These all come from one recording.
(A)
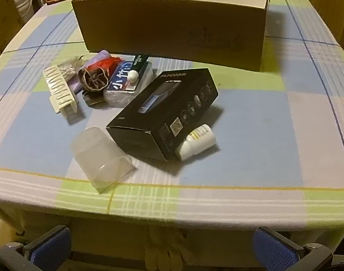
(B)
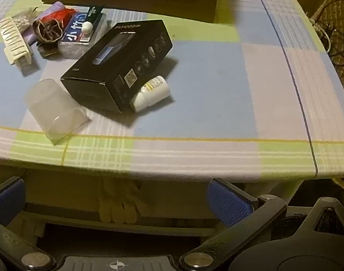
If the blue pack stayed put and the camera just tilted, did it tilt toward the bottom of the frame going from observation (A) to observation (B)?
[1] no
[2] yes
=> [2] yes
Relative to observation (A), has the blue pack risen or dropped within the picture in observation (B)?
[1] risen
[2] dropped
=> [1] risen
